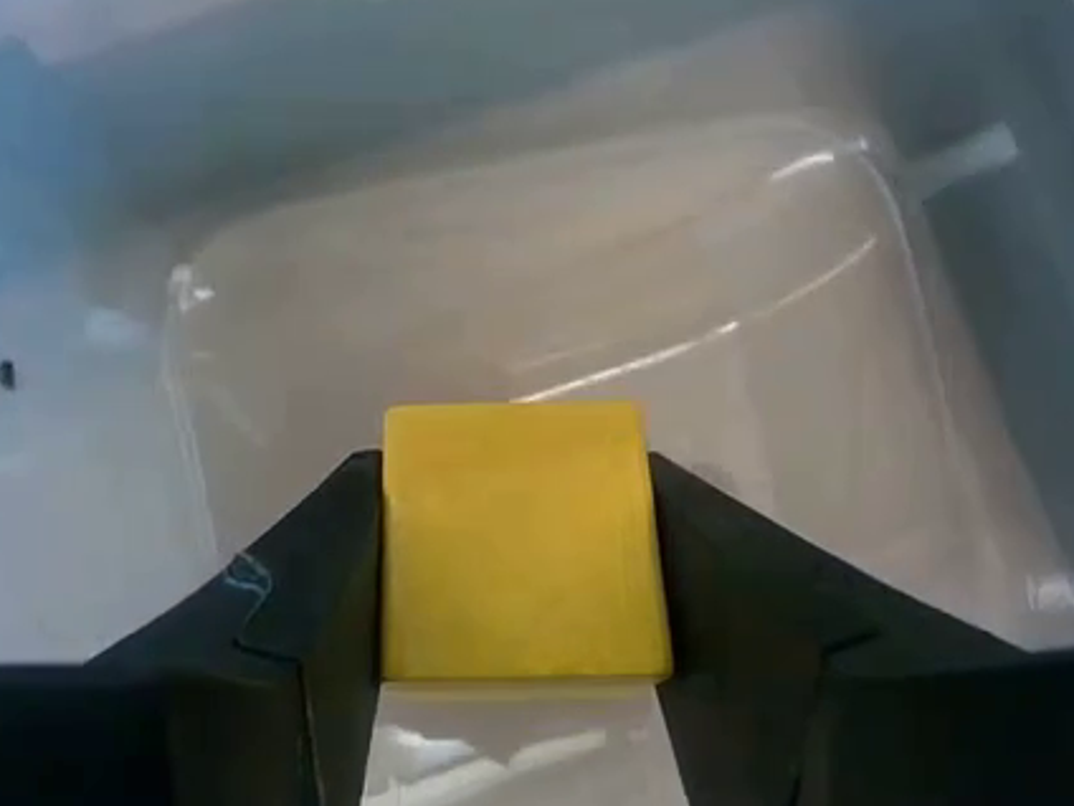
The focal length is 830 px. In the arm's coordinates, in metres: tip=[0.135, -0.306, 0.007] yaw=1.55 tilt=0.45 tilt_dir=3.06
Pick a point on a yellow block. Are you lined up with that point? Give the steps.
Yellow block: at (518, 551)
Spot straight below the gripper: (527, 497)
Offset right in the image ≈ -0.004 m
Offset up in the image ≈ -0.003 m
Image right, in the arm's axes = (cos(yaw), sin(yaw)) = (cos(1.55), sin(1.55)) = (0.021, 1.000)
Image up, in the arm's axes = (-sin(yaw), cos(yaw)) = (-1.000, 0.021)
Move = offset right × image right + offset up × image up = -0.004 × (0.021, 1.000) + (-0.003) × (-1.000, 0.021) = (0.003, -0.004) m
New position = tip + move = (0.135, -0.306) + (0.003, -0.004) = (0.138, -0.310) m
Distance to move = √(0.003² + (-0.004)²) = 0.005 m
Lined up (within 0.02 m)? 0.005 < 0.02, so yes
